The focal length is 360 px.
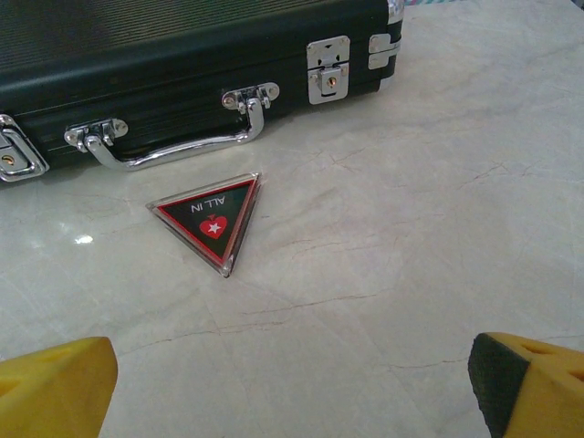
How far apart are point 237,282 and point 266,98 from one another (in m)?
0.11

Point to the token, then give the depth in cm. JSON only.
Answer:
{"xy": [212, 222], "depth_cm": 19.5}

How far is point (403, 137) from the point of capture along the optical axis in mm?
235

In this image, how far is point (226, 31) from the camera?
0.20m

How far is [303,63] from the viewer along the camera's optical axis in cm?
21.6

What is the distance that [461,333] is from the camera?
155mm

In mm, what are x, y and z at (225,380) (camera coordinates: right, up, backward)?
(-26, -68, -151)

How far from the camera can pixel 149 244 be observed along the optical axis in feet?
0.65

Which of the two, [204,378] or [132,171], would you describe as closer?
[204,378]

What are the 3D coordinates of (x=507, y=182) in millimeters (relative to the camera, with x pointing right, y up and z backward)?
(127, 22, -205)

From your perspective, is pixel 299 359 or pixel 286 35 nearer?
pixel 299 359

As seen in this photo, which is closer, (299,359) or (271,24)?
(299,359)

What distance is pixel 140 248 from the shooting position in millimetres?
198

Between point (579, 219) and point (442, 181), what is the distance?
2.76 inches

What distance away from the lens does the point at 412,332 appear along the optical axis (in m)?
0.16

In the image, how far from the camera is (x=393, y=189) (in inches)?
8.22

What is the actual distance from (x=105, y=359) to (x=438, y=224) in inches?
6.49

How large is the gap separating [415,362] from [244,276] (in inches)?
3.44
